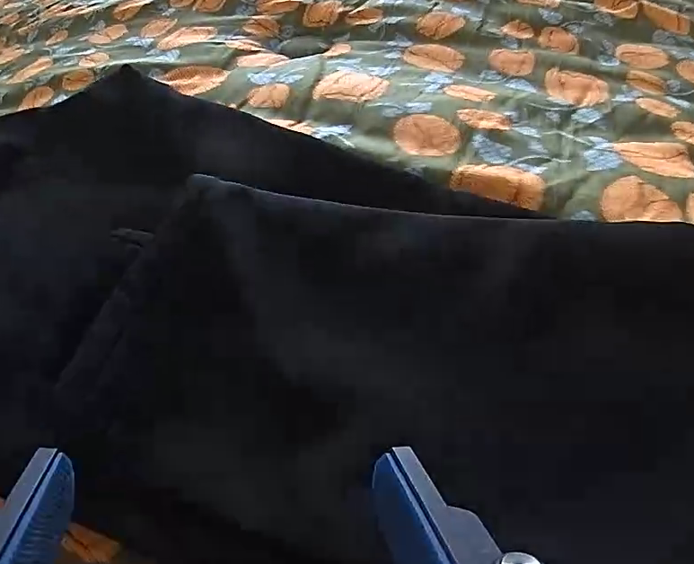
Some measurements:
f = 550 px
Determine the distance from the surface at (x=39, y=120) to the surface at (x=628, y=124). 362 millimeters
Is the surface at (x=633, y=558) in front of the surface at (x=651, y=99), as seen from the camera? yes
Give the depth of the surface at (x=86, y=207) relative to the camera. 233 millimeters
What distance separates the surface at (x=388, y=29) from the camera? 406 millimeters
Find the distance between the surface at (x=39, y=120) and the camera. 285 millimeters
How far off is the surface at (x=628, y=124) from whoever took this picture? 303 millimeters
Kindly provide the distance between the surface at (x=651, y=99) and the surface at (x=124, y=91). 336 millimeters
